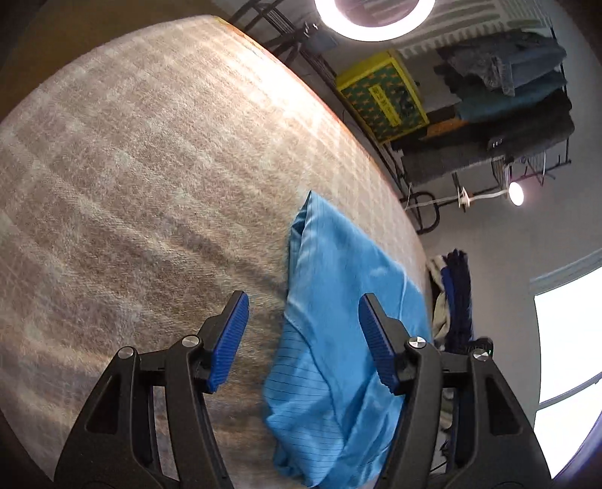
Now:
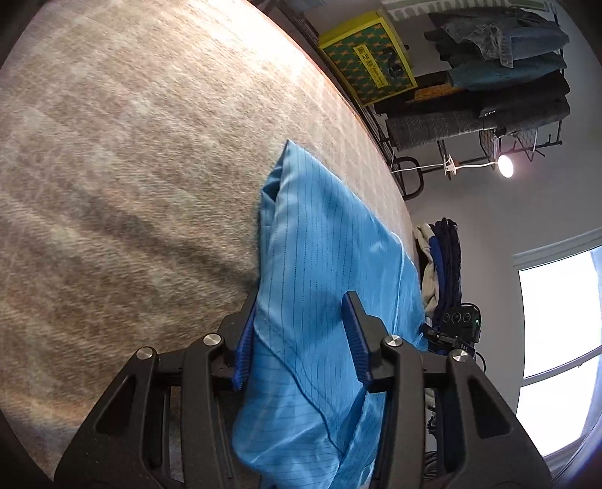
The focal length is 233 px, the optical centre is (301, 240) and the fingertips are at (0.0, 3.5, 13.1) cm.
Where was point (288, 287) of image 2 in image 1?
[308, 292]
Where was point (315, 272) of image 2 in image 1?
[327, 285]
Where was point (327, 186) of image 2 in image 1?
[337, 225]
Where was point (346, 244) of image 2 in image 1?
[351, 267]
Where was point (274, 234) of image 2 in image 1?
[300, 257]
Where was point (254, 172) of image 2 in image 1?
[286, 213]
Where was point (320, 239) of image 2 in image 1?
[332, 262]
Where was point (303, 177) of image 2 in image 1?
[321, 218]
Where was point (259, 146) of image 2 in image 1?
[289, 193]
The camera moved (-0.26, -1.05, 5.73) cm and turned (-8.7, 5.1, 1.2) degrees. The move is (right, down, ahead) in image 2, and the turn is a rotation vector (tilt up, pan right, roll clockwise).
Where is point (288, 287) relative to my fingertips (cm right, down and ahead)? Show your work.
In image 1: (308, 292)
Lens distortion: small
Without the rotation = (308, 292) rotated by (8.7, -5.1, -1.2) degrees = (288, 256)
Parallax in y = 256 - 287 = -31 px
Pixels from centre = 256 - 240 = 16 px
Depth = (focal length * move down - pixels from centre * move ahead) / parallax = (233 * (-1.05) - 16 * 5.73) / (-31) = (-244.65 - 91.68) / (-31) = -336.33 / (-31) = 10.8 cm
Right of the camera = (x - centre x) * depth / focal length = (288 - 301) * 10.8 / 233 = -0.6 cm
Down from the camera = (y - centre y) * depth / focal length = (287 - 240) * 10.8 / 233 = 2.2 cm
Offset = (right, down, depth) - fingertips = (-0.6, 2.2, 10.8) - (0.0, 3.5, 13.1) = (-0.6, -1.3, -2.3) cm
Between the fingers? maybe
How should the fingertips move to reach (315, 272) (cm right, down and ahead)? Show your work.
In image 1: (327, 285)
Lens distortion: small
Without the rotation = (327, 285) rotated by (8.7, -5.1, -1.2) degrees = (306, 249)
Parallax in y = 249 - 272 = -23 px
Pixels from centre = 249 - 240 = 9 px
Depth = (focal length * move down - pixels from centre * move ahead) / parallax = (233 * (-1.05) - 9 * 5.73) / (-23) = (-244.65 - 51.57) / (-23) = -296.22 / (-23) = 12.9 cm
Right of the camera = (x - centre x) * depth / focal length = (315 - 301) * 12.9 / 233 = 0.8 cm
Down from the camera = (y - centre y) * depth / focal length = (272 - 240) * 12.9 / 233 = 1.8 cm
Offset = (right, down, depth) - fingertips = (0.8, 1.8, 12.9) - (0.0, 3.5, 13.1) = (0.8, -1.7, -0.2) cm
Between the fingers? maybe
